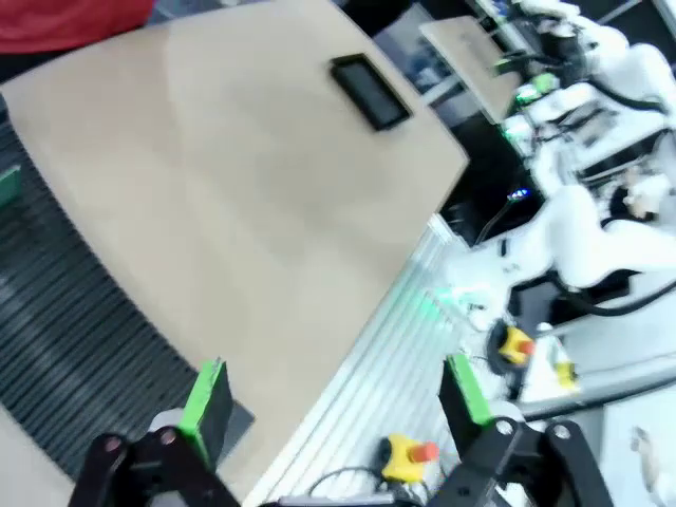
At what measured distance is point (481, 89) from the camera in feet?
5.453

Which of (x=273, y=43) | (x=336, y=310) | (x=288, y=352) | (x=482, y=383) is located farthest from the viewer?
(x=482, y=383)

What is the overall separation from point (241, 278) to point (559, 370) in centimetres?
110.3

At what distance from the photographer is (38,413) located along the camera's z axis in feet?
0.815

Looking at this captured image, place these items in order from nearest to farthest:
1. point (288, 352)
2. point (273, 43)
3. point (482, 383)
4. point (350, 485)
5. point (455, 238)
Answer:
1. point (288, 352)
2. point (350, 485)
3. point (273, 43)
4. point (482, 383)
5. point (455, 238)

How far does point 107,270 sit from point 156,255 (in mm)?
69

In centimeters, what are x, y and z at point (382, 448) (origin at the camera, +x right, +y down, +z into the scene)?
(8.5, 35.5, 65.5)

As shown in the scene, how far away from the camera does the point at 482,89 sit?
167.4cm

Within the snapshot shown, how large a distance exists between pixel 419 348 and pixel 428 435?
0.645 feet

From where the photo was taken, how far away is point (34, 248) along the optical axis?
0.972 ft

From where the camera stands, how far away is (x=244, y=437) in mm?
386

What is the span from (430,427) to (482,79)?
5.613ft

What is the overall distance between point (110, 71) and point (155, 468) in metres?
0.547

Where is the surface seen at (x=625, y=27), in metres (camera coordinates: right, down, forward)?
(3.211, -2.576, 2.775)

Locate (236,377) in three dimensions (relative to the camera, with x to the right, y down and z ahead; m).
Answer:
(-0.115, 0.134, 0.408)

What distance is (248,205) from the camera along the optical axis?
502 mm

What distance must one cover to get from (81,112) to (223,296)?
1.005 feet

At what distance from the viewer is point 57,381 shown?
27.1 centimetres

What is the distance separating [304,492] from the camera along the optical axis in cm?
54.1

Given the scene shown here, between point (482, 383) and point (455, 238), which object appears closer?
point (482, 383)

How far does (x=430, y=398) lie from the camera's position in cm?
78.6

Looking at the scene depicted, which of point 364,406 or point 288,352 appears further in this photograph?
point 364,406

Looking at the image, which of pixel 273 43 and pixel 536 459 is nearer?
pixel 536 459
